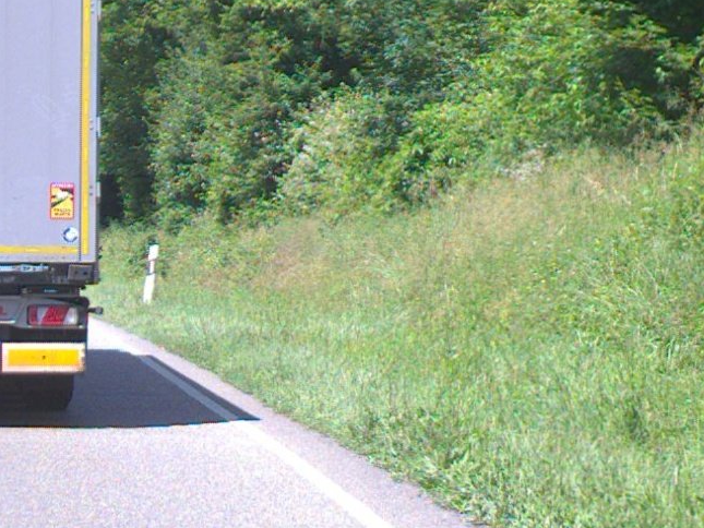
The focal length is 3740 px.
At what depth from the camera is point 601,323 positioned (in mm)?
31302

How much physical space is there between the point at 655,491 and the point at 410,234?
32997 millimetres

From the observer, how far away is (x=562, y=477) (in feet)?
62.3

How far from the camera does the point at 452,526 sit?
17760 mm

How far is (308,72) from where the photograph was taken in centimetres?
7804

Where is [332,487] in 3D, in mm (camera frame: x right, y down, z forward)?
(-108, 1208, 20411)

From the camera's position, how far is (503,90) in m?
56.5

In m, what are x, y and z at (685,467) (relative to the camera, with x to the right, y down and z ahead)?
(1.65, 1.00, 18.73)

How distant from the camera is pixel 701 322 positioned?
1051 inches

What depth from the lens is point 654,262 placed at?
98.7 feet

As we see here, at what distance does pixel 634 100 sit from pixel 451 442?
22262mm

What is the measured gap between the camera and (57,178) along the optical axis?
81.9ft

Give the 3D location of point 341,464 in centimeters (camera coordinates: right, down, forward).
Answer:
(-6, 117, 2210)

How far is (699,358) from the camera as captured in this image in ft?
84.2
